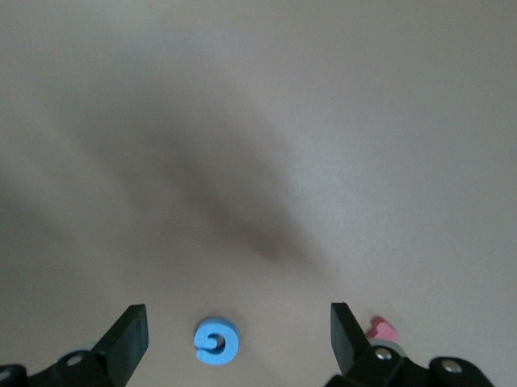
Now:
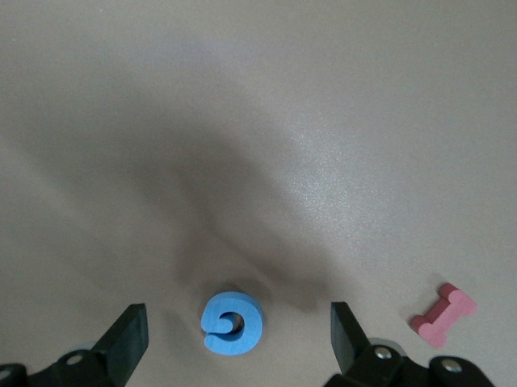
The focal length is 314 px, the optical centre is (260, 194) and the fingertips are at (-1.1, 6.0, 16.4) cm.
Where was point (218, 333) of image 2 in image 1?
[206, 348]
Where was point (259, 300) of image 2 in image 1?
[237, 325]
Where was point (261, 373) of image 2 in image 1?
[238, 378]
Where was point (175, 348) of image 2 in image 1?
[166, 362]
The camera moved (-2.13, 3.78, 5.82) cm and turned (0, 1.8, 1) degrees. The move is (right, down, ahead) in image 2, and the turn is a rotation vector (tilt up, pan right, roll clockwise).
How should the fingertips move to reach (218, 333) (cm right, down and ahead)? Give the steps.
In image 1: (206, 348)
Lens distortion: small, but there's too little parallax to triangulate reliably
Depth ≈ 16.2 cm
Right of the camera = (x - centre x) · depth / focal length = (218 - 260) · 16.2 / 314 = -2.2 cm
Down from the camera = (y - centre y) · depth / focal length = (333 - 194) · 16.2 / 314 = 7.2 cm
Offset = (right, down, depth) - fingertips = (-2.2, 7.2, 16.2) - (-1.1, 6.0, 16.4) = (-1.1, 1.2, -0.2) cm
Between the fingers? maybe
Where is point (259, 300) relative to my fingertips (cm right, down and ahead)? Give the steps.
In image 1: (237, 325)
Lens distortion: small
With the camera's turn undone = (237, 325) rotated by (0, -1.8, -1) degrees = (229, 326)
Shift in x = 229 - 259 = -30 px
Pixels from centre = 229 - 260 = -31 px
Depth = (focal length · move right - pixels from centre · move ahead) / shift = (314 · (-2.13) - (-31) · 5.82) / (-30) = (-668.82 - (-180.42)) / (-30) = -488.4 / (-30) = 16.3 cm
Right of the camera = (x - centre x) · depth / focal length = (259 - 260) · 16.3 / 314 = -0.1 cm
Down from the camera = (y - centre y) · depth / focal length = (300 - 194) · 16.3 / 314 = 5.5 cm
Offset = (right, down, depth) - fingertips = (-0.1, 5.5, 16.3) - (-1.1, 6.0, 16.4) = (1.0, -0.5, -0.1) cm
Between the fingers? yes
